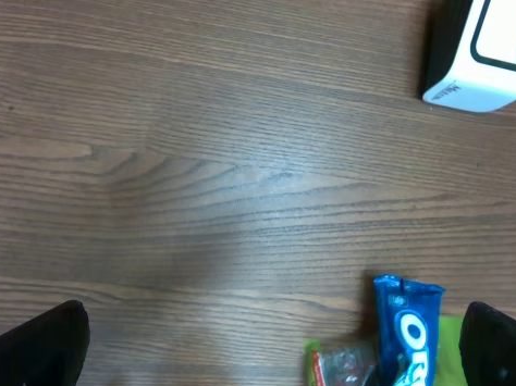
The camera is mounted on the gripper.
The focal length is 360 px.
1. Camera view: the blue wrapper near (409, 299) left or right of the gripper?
right
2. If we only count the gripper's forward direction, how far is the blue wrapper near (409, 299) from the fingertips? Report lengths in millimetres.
187
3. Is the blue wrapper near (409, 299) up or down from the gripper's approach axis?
down
